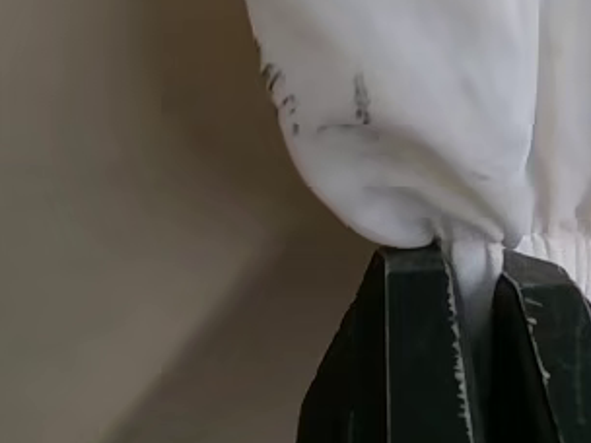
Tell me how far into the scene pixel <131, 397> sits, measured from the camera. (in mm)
91 millimeters

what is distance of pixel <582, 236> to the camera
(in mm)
101 millimeters

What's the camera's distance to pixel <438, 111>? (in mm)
77 millimeters

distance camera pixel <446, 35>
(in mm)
75 millimeters

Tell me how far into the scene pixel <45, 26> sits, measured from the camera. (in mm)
82 millimeters

